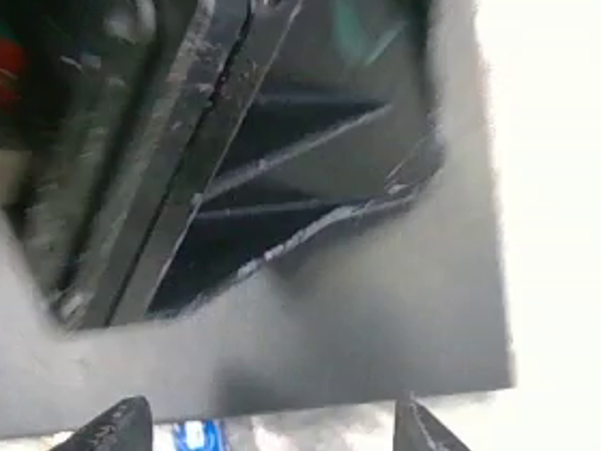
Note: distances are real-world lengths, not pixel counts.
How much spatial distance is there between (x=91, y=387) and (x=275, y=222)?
0.095m

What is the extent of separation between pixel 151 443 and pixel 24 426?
0.251ft

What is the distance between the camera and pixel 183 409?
205mm

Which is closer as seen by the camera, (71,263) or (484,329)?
(71,263)

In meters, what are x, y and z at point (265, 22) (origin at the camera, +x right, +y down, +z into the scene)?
(-0.003, -0.019, 0.083)

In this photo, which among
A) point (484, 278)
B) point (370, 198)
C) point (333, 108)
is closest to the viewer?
point (333, 108)

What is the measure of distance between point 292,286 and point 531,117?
0.070 metres

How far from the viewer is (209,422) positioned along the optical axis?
0.203 metres

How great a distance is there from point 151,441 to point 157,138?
0.075m

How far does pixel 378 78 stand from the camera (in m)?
0.127

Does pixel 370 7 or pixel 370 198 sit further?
pixel 370 198

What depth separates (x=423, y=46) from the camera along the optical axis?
0.127 m

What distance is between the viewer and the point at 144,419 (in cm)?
14.0

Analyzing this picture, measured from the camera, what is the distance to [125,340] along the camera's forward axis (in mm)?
207

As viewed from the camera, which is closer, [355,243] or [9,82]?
[9,82]

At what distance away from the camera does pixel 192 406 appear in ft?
0.673

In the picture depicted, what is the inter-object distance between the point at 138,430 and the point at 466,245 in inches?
3.92

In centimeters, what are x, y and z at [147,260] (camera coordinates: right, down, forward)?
(-1.8, 0.4, 10.2)

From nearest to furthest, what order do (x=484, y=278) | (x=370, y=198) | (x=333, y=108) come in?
(x=333, y=108) < (x=370, y=198) < (x=484, y=278)

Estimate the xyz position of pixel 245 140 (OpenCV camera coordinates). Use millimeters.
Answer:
(-7, -10, 109)

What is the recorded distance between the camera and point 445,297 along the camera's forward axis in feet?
0.668

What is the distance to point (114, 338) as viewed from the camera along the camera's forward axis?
0.679 ft
